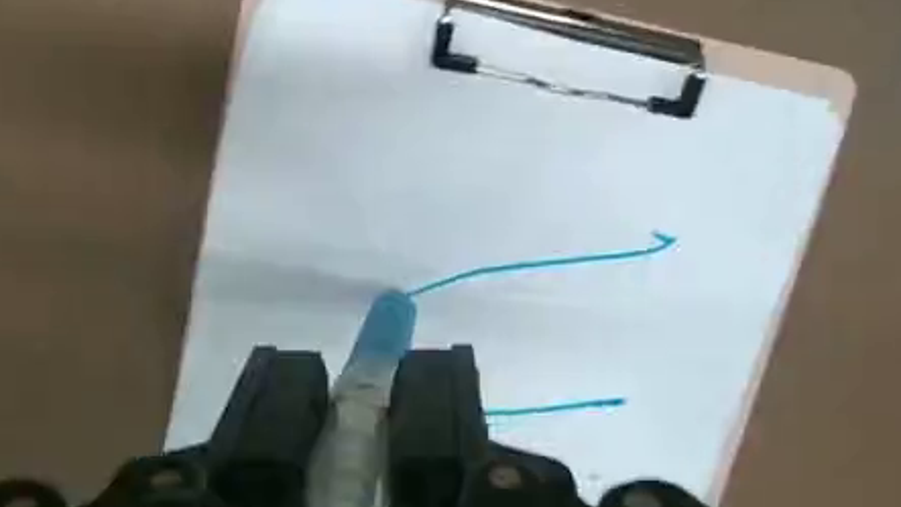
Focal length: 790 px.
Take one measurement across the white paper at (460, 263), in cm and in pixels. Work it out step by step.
Real size: about 21.7 cm
Edges: (212, 199), (767, 342)
Size in pixels = sqrt((767 - 212)^2 + (342 - 199)^2) = 573 px
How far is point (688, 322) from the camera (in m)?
0.298
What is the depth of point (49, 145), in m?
0.257
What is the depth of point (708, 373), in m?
0.304
